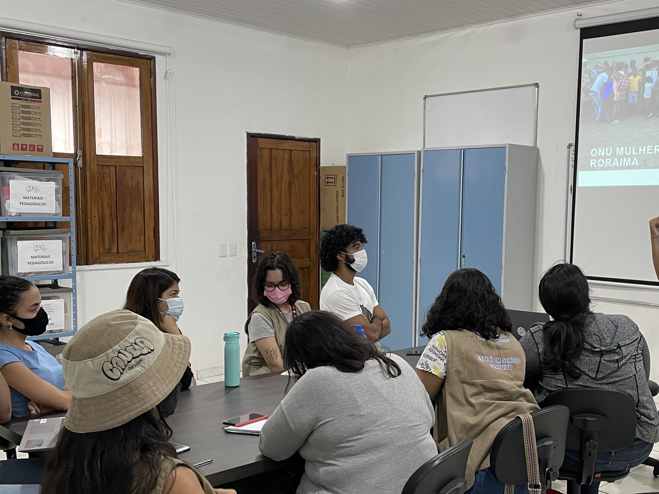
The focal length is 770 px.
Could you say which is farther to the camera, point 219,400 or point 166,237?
point 166,237

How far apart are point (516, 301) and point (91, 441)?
479 cm

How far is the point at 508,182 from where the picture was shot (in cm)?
564

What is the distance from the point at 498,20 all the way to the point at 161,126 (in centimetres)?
278

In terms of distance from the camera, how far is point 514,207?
18.7 ft

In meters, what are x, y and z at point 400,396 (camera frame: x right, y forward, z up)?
(0.19, 2.06, -0.40)

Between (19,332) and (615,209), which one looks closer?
(19,332)

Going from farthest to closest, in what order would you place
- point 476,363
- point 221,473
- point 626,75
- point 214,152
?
point 214,152 → point 626,75 → point 476,363 → point 221,473

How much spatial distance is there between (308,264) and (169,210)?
4.95 feet

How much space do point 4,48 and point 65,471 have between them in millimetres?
4618

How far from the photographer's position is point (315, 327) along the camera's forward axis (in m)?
2.10

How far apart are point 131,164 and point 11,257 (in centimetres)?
140

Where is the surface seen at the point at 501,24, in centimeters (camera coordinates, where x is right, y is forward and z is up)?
(138, 620, 177)

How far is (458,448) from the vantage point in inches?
81.6

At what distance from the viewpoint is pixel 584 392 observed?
269 cm

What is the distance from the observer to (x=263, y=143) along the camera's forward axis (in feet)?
22.4

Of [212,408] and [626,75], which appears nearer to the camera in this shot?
[212,408]

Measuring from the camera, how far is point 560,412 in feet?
8.26

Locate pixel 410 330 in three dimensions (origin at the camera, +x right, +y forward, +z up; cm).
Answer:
(67, 636, -69)

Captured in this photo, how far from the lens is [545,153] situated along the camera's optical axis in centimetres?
592

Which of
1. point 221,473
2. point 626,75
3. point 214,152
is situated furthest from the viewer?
point 214,152

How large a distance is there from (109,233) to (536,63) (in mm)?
3490

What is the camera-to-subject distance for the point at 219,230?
6565 mm
